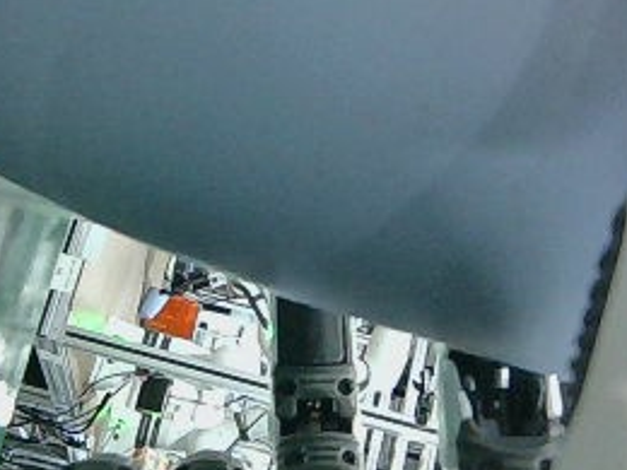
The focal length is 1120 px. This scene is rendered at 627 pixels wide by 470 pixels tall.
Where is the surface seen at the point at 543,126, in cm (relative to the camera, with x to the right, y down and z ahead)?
(2.5, -1.2, 12.3)

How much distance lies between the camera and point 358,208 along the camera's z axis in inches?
5.24

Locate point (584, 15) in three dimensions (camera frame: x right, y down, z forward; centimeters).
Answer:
(2.8, -2.3, 12.0)

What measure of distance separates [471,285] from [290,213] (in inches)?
0.93

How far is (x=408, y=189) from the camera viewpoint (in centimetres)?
13.0

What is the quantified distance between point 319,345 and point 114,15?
110 mm

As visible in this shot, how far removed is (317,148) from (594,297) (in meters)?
0.050

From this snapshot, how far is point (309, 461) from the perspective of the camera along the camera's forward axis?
0.220 m

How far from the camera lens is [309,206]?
135 millimetres

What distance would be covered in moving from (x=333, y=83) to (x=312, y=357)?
10.9cm

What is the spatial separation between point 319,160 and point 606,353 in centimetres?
5.6

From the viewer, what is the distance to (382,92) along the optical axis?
12.4 centimetres

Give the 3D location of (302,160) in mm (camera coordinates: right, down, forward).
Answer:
(-1, -9, 131)

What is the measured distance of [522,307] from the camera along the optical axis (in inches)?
5.44

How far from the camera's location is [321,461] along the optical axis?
0.220m

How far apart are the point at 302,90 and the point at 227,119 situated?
0.010 meters

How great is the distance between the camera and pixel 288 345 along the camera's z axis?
0.244 metres

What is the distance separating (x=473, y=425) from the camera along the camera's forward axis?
19.7 centimetres
